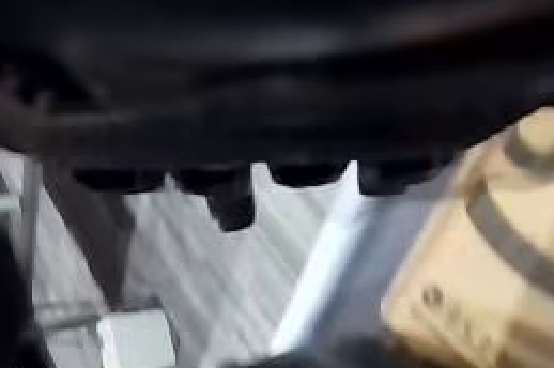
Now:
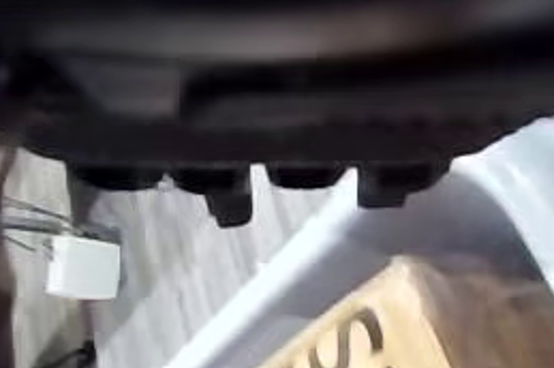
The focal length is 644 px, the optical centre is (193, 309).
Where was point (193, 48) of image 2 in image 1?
on the gripper
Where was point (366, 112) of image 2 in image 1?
on the gripper
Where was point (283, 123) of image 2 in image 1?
on the gripper
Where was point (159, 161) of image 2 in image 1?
on the gripper
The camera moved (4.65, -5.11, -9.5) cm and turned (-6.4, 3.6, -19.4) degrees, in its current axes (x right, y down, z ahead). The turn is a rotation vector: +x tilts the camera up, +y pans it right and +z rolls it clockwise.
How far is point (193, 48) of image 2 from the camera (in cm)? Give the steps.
In image 1: it moves with the camera, so can't triangulate
Depth by eye ≈ 5.5 cm
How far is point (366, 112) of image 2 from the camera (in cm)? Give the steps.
In image 1: it moves with the camera, so can't triangulate
Depth by eye ≈ 6.3 cm
